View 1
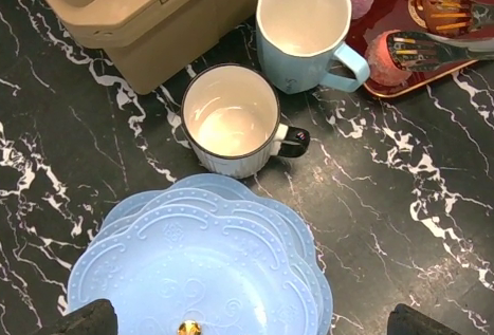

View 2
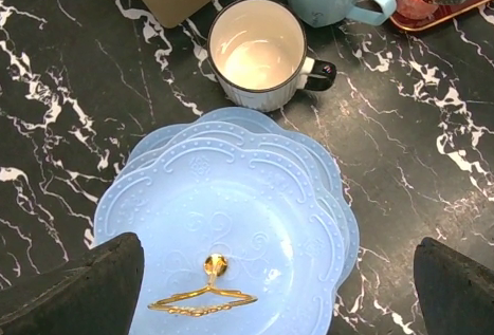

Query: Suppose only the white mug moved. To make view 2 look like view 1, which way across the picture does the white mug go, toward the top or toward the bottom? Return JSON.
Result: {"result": "toward the bottom"}
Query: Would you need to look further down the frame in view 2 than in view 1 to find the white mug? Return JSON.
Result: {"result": "no"}
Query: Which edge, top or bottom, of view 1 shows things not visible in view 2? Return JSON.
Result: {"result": "top"}
